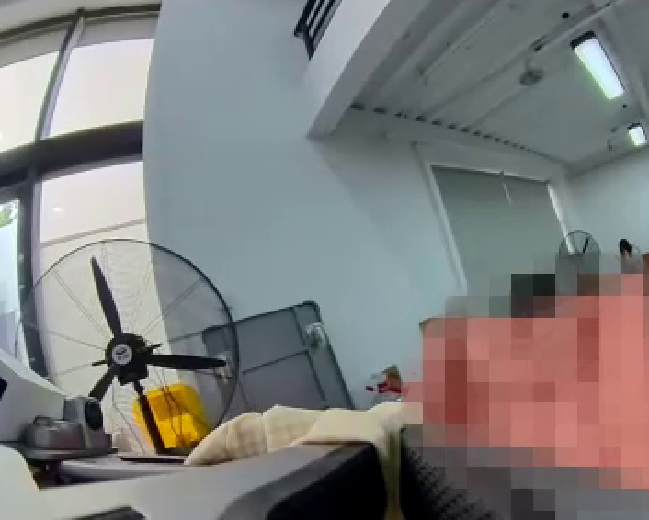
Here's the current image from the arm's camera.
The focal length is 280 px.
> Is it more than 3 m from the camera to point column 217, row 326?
No
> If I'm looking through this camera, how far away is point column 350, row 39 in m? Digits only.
1.52
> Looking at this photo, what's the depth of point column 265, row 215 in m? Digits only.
1.98
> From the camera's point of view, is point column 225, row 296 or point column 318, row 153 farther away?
point column 318, row 153
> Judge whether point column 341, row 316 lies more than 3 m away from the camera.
No
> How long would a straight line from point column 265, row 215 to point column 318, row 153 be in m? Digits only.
0.73
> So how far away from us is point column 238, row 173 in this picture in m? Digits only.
1.99
